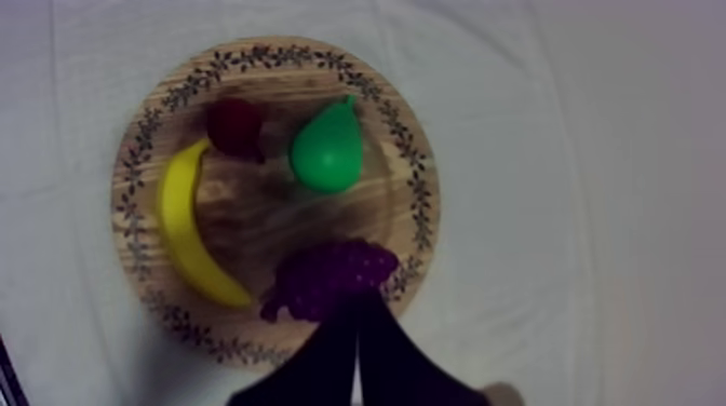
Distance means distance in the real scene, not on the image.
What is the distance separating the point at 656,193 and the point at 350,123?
0.439 m

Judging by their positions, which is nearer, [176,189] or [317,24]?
[176,189]

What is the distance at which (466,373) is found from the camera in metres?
0.441

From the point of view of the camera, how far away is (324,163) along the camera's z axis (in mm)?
337

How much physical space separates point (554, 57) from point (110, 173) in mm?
522

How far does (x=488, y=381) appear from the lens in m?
0.452

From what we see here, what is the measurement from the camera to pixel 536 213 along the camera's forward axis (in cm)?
47.4

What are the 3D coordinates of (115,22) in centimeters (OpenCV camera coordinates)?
(-24.3, -17.1, 31.1)

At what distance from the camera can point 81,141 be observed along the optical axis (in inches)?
11.95

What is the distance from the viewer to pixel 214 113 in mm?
320

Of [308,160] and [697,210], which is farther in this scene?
[697,210]

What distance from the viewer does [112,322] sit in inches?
12.33

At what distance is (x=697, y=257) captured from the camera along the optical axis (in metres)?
0.470

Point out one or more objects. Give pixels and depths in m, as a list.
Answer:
- grapes (323, 280): 0.334 m
- wooden board (271, 211): 0.368 m

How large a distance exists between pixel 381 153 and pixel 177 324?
0.247 metres

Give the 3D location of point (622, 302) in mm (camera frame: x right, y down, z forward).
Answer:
(352, 140, 511)

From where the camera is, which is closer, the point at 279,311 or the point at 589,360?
the point at 279,311

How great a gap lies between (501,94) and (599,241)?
9.51 inches
